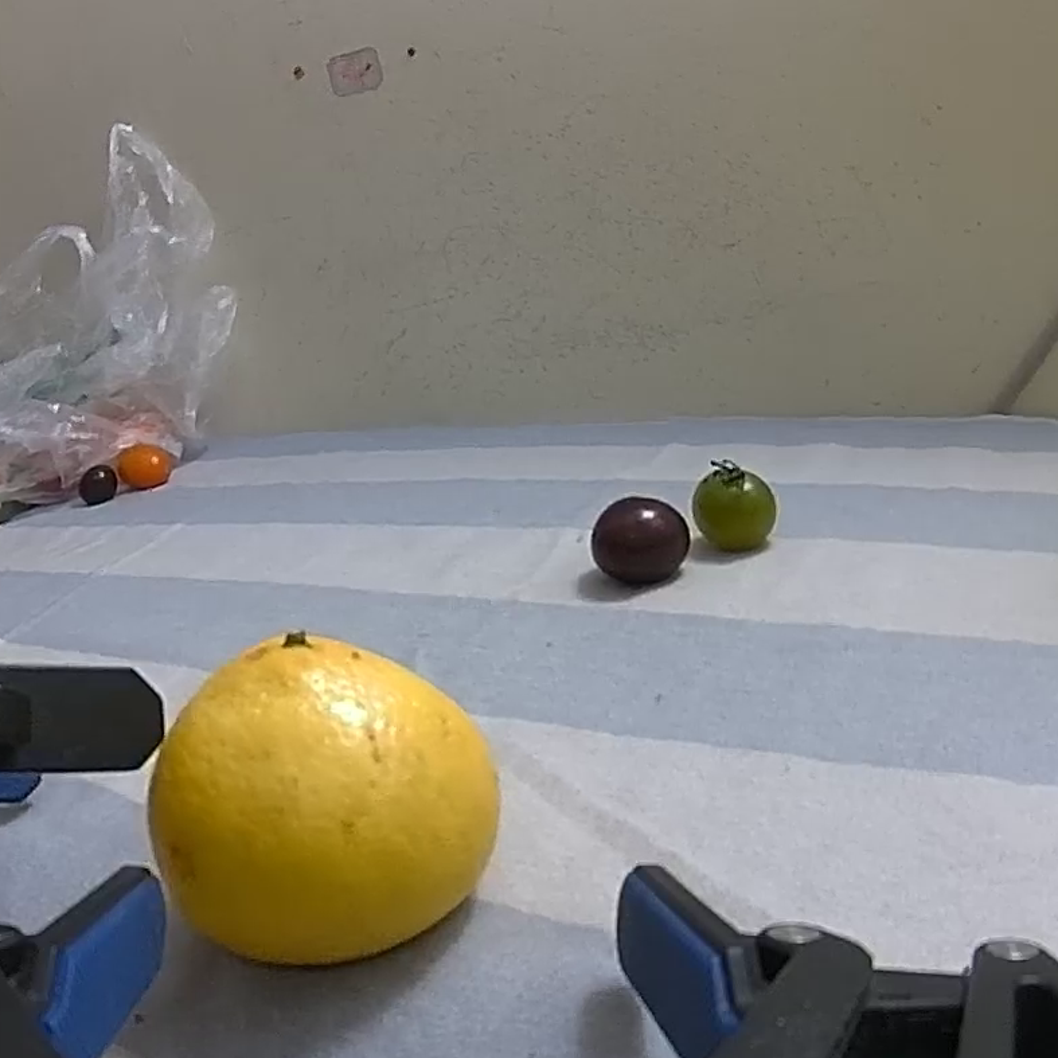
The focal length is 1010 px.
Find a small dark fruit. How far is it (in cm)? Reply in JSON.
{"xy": [637, 539], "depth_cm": 29.4}
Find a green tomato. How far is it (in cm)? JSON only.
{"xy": [734, 510], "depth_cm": 29.7}
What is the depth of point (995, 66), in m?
0.331
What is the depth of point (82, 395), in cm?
60.0
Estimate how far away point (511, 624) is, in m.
0.298
